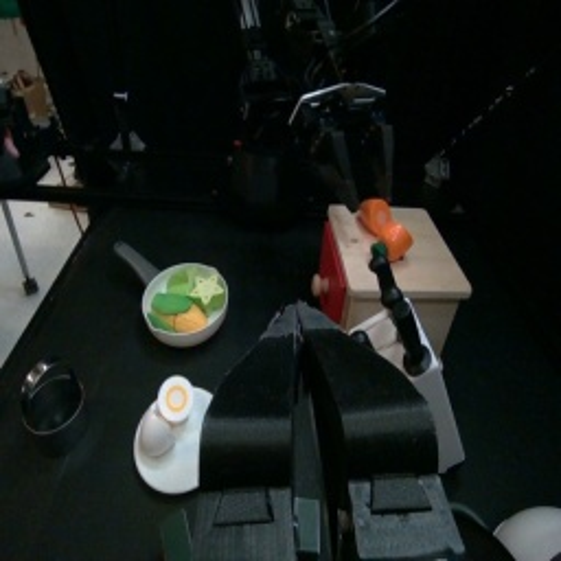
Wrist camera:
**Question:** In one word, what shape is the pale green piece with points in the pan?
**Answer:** Star

**Question:** In this image, is the plate at pixel (x=178, y=467) over 50 centimetres away from the camera? (Y/N)
**Answer:** N.

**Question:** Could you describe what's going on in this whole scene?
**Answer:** A black gripper reaches over a dark table set with toy kitchen items, including a pan of pretend food and a white dish with eggs. A small wooden box with a red front stands on the right with an orange object on top. Another robot arm and dark curtains or panels fill the background.

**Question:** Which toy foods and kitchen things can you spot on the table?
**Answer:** Pan with pretend food, eggs, white dish, dark cup

